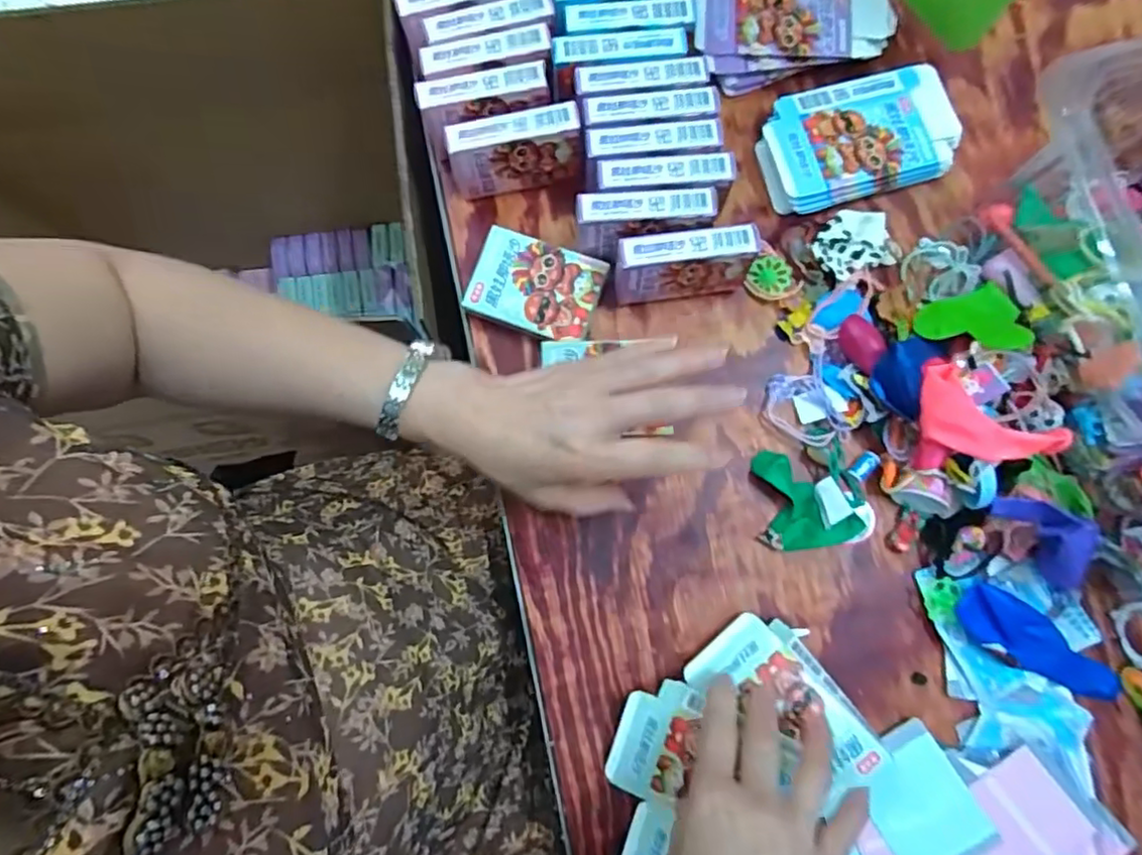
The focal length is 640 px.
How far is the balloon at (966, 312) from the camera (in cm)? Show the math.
Endpoints: (912, 319), (1034, 338)
True size ≈ 8.6 cm
Apparent size = √((1034 - 912)² + (338 - 319)²) = 123 px
Distance = focal length × true size / apparent size = 640 × 8.6 / 123 = 44.7 cm
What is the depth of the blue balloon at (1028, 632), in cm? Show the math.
Endpoints: (957, 599), (1121, 690)
True size ≈ 12.7 cm
Apparent size = √((1121 - 957)² + (690 - 599)²) = 188 px
Distance = focal length × true size / apparent size = 640 × 12.7 / 188 = 43.2 cm
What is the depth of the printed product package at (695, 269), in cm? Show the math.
Endpoints: (614, 270), (760, 252)
True size ≈ 10.4 cm
Apparent size = √((760 - 614)² + (270 - 252)²) = 147 px
Distance = focal length × true size / apparent size = 640 × 10.4 / 147 = 45.3 cm
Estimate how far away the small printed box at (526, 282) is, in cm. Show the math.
Endpoints: (474, 265), (596, 306)
True size ≈ 9.5 cm
Apparent size = √((596 - 474)² + (306 - 265)²) = 129 px
Distance = focal length × true size / apparent size = 640 × 9.5 / 129 = 47.1 cm
